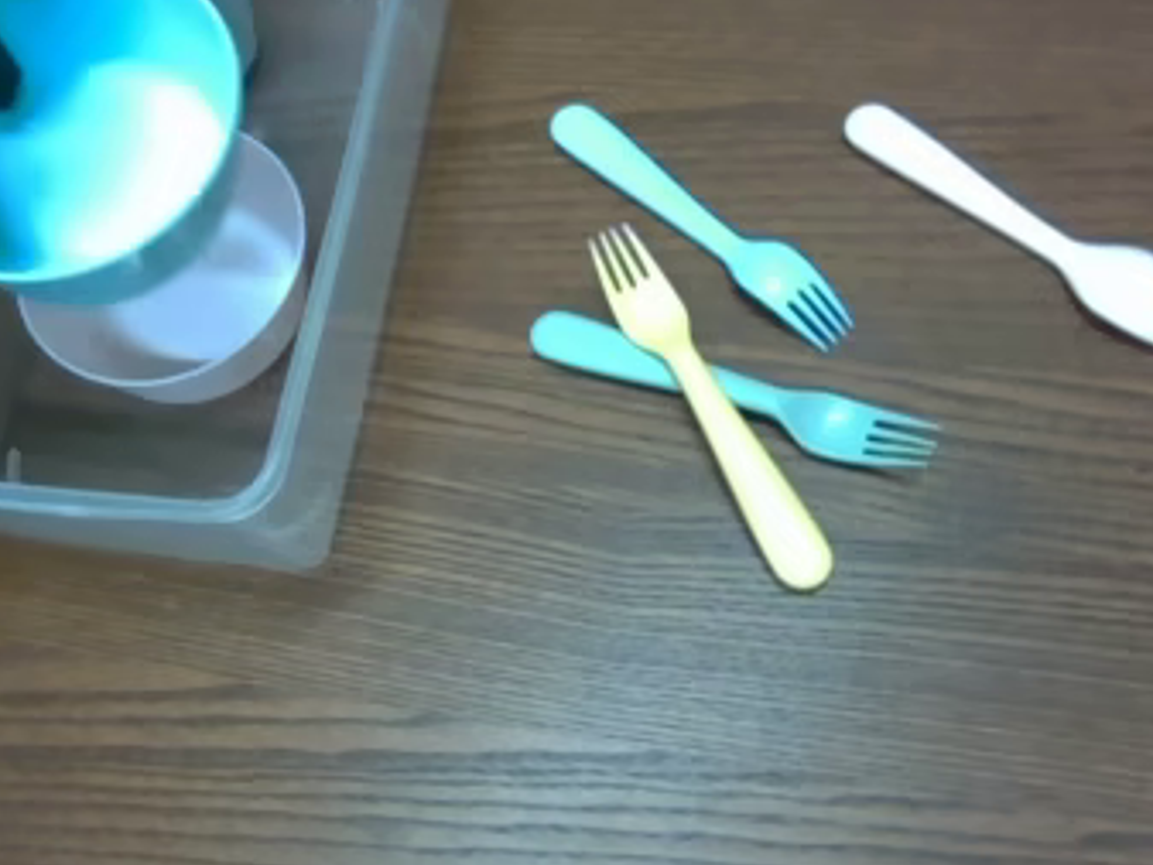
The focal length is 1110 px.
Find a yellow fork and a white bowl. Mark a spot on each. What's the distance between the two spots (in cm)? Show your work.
Yellow fork: pixel (644, 299), depth ≈ 43.8 cm
White bowl: pixel (193, 336), depth ≈ 48.1 cm
Gap across the image ≈ 18.8 cm
Depth gap = 48.1 − 43.8 = 4.3 cm
Distance = √(gap across the image² + depth gap²) = √(18.8² + 4.3²) = 19.3 cm
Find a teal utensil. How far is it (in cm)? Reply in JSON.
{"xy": [764, 261], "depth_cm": 43.8}
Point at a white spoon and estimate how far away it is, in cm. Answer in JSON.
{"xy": [1130, 285], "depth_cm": 41.0}
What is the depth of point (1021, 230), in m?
0.430
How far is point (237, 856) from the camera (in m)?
0.410
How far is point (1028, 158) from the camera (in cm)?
44.5
